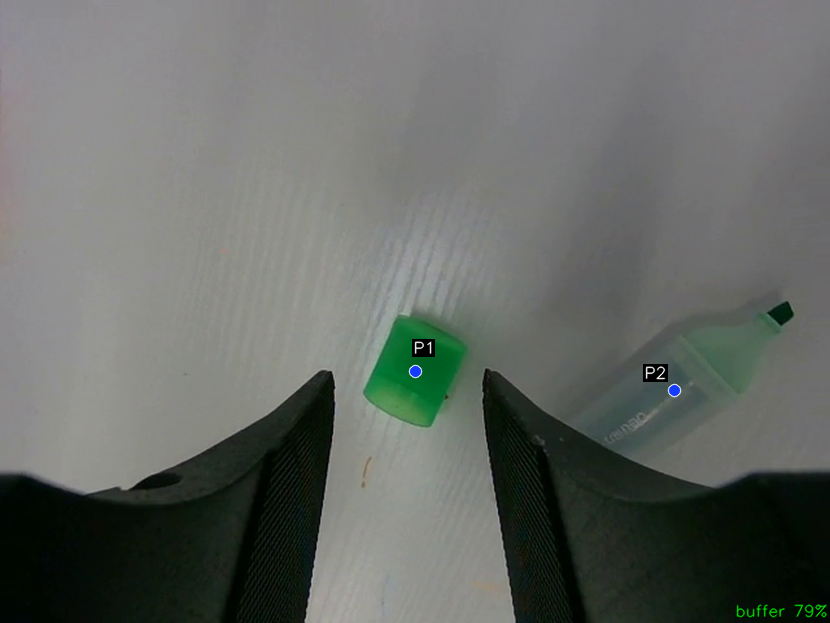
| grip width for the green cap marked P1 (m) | 0.026 |
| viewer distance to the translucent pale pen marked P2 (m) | 0.147 |
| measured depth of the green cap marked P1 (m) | 0.166 |
